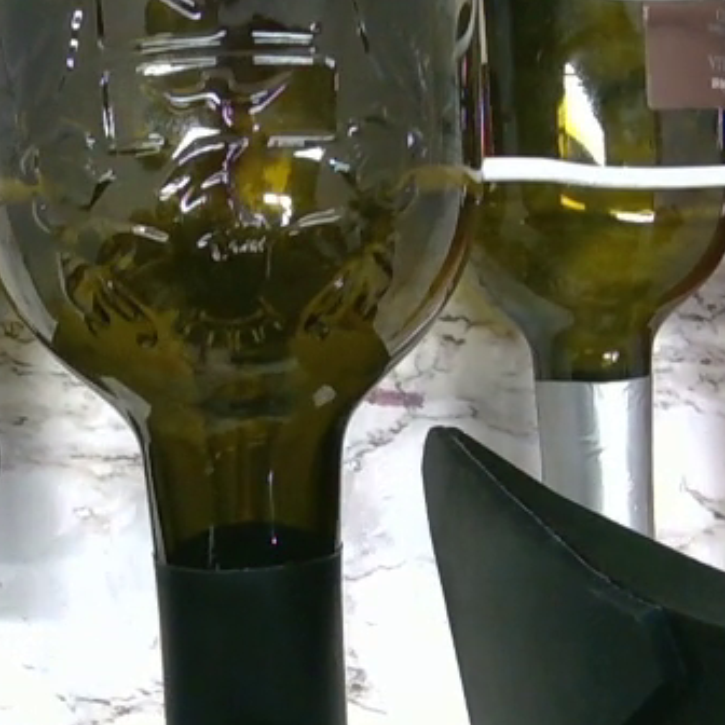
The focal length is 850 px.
Robot, is the green wine bottle at x=592, y=80 under 11 inches from your finger tips? Answer yes or no.
=> yes
